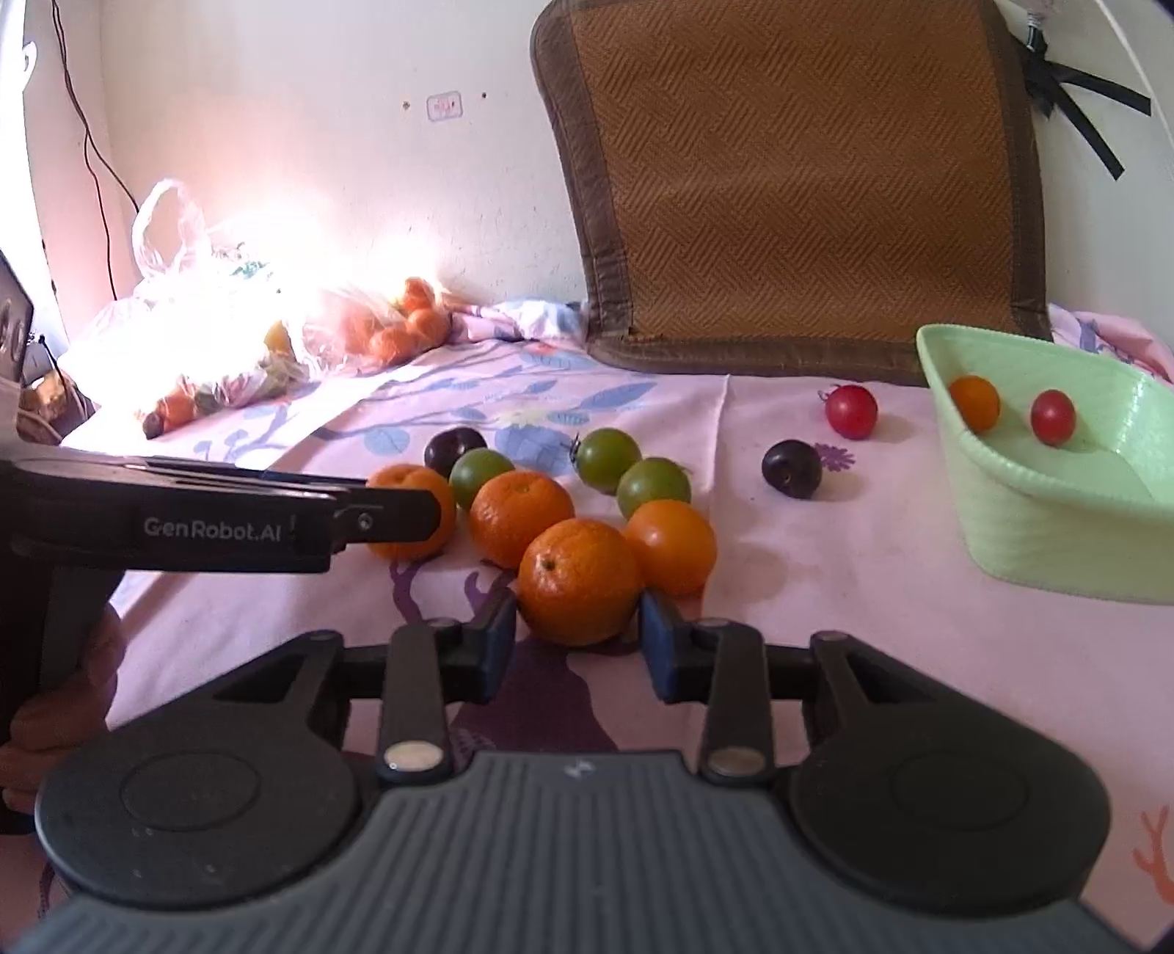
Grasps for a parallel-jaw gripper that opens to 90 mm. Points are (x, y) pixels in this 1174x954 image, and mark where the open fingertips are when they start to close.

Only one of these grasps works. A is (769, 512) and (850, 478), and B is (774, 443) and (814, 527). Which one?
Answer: B

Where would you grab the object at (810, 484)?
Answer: [[751, 498], [828, 464]]

